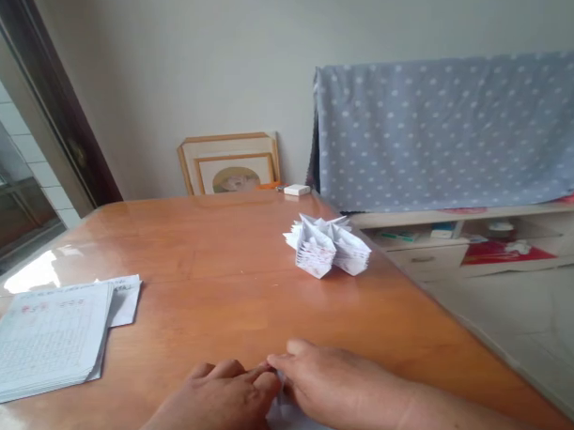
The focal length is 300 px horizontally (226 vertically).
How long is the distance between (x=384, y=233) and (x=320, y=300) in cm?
126.9

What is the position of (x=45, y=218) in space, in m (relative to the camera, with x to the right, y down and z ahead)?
(-2.762, 0.061, 3.260)

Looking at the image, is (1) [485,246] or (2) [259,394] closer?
(2) [259,394]

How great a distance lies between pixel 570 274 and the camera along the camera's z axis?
185.6 cm

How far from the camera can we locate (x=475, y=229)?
1972 millimetres

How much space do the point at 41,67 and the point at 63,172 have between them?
0.444 meters

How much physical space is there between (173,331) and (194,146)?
1380 millimetres

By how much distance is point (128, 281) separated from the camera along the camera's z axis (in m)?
0.517

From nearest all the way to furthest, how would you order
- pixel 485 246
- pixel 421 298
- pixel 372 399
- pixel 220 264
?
1. pixel 372 399
2. pixel 421 298
3. pixel 220 264
4. pixel 485 246

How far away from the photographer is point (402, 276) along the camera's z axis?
529 mm

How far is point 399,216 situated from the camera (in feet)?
5.228

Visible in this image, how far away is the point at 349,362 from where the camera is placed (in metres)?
0.248

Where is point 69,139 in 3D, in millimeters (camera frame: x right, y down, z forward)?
(-847, -379, 1189)

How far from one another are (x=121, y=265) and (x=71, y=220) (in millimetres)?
949

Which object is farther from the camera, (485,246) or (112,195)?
(485,246)

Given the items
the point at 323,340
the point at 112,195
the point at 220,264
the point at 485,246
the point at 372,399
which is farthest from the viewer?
the point at 485,246

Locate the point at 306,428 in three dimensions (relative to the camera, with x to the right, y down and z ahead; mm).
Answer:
(19, 256, 233)

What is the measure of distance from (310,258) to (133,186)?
1.325 meters

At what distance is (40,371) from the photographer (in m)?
0.312

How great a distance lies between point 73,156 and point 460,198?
5.945ft

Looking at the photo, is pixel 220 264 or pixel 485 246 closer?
pixel 220 264

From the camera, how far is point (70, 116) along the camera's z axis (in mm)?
1182

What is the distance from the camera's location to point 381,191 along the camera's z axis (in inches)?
62.33
